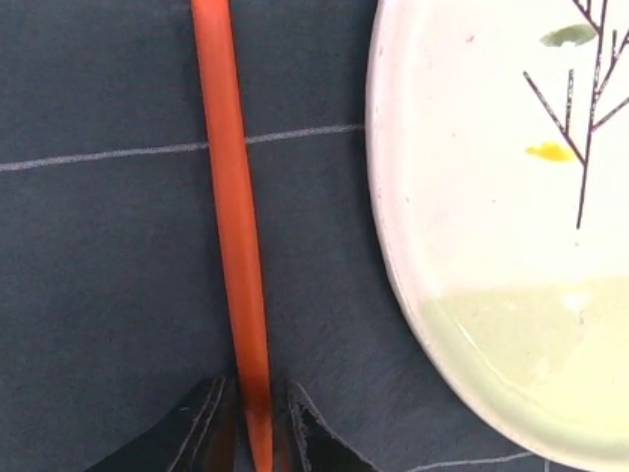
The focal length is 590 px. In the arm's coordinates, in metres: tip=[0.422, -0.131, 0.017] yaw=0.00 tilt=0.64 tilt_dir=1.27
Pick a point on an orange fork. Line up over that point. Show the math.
Orange fork: pixel (255, 337)
Where the gripper would land: (254, 388)
Offset right in the picture ≈ 0.000 m
Offset up in the picture ≈ 0.014 m
Picture right, in the arm's axes = (cos(yaw), sin(yaw)) = (cos(0.00), sin(0.00)) = (1.000, 0.000)
Picture up, in the arm's axes = (-sin(yaw), cos(yaw)) = (0.000, 1.000)
Move = offset right · picture right + offset up · picture up = 0.000 · (1.000, 0.000) + 0.014 · (0.000, 1.000) = (0.000, 0.014) m
Goal = tip + move = (0.422, -0.131) + (0.000, 0.014) = (0.422, -0.117) m
Length of the move = √(0.000² + 0.014²) = 0.014 m
Lined up before moving (within 0.02 m)? 0.014 < 0.02, so yes
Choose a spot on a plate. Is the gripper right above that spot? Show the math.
Plate: pixel (559, 101)
Where the gripper would land: (254, 388)
Offset right in the picture ≈ 0.074 m
Offset up in the picture ≈ 0.069 m
Picture right, in the arm's axes = (cos(yaw), sin(yaw)) = (cos(0.00), sin(0.00)) = (1.000, 0.000)
Picture up, in the arm's axes = (-sin(yaw), cos(yaw)) = (0.000, 1.000)
Move = offset right · picture right + offset up · picture up = 0.074 · (1.000, 0.000) + 0.069 · (0.000, 1.000) = (0.074, 0.069) m
Goal = tip + move = (0.422, -0.131) + (0.074, 0.069) = (0.496, -0.062) m
Length of the move = √(0.074² + 0.069²) = 0.101 m
Lined up (within 0.02 m)? 0.101 ≥ 0.02, so no
